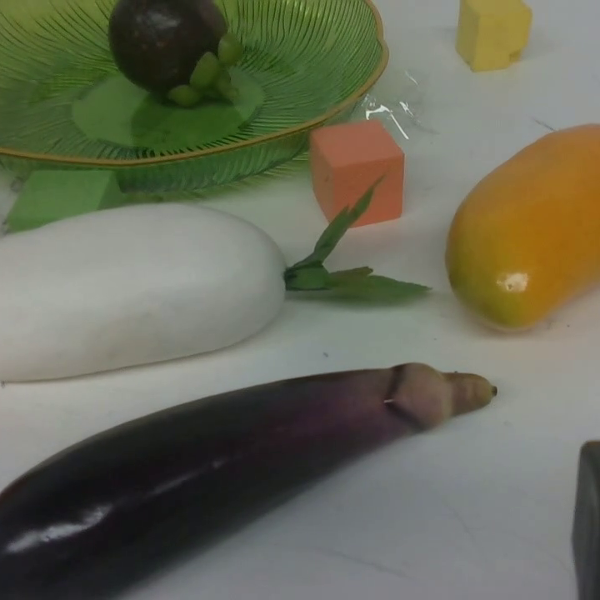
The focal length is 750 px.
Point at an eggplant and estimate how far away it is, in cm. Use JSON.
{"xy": [200, 475], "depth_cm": 20.6}
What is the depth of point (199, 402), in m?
0.23
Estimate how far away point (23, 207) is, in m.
0.30
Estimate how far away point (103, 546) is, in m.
0.19
